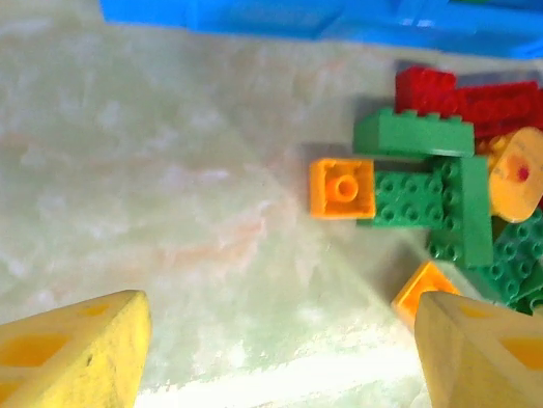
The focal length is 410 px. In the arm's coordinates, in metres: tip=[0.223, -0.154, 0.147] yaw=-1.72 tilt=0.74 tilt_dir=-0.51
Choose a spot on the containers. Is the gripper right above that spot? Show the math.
Containers: at (257, 14)
Spot straight below the gripper: (208, 252)
Gap right in the picture ≈ 0.012 m
Gap up in the picture ≈ 0.116 m
Picture right, in the arm's axes = (cos(yaw), sin(yaw)) = (cos(-1.72), sin(-1.72)) = (-0.149, -0.989)
Picture up, in the arm's axes = (-sin(yaw), cos(yaw)) = (0.989, -0.149)
Move = gap right × picture right + gap up × picture up = 0.012 × (-0.149, -0.989) + 0.116 × (0.989, -0.149) = (0.113, -0.029) m
New position = tip + move = (0.223, -0.154) + (0.113, -0.029) = (0.336, -0.183) m
Length of the move = √(0.113² + (-0.029)²) = 0.117 m
Lined up (within 0.02 m)? 0.117 ≥ 0.02, so no
